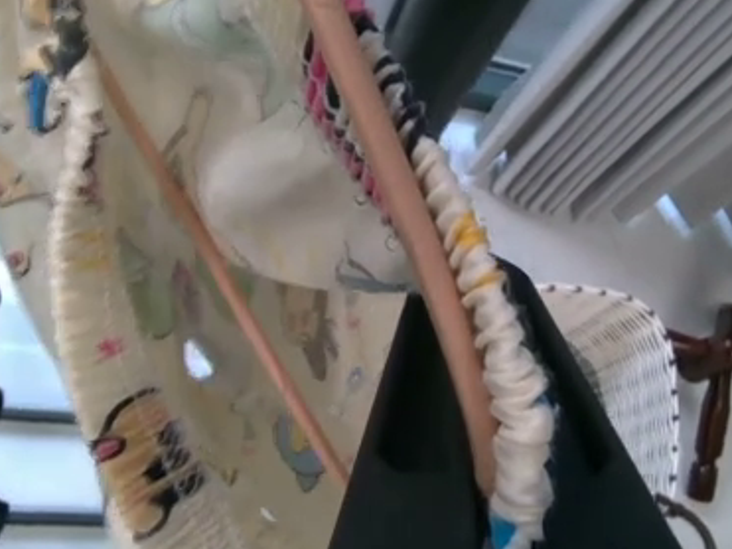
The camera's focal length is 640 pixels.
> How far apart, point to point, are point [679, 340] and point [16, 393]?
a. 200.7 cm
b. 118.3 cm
b
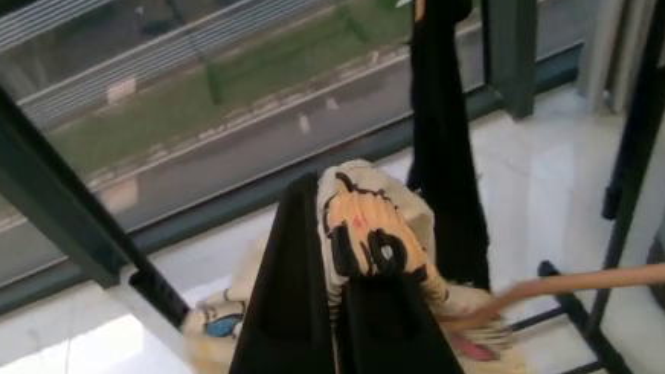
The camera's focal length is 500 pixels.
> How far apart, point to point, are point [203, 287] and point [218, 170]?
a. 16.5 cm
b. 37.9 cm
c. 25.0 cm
b
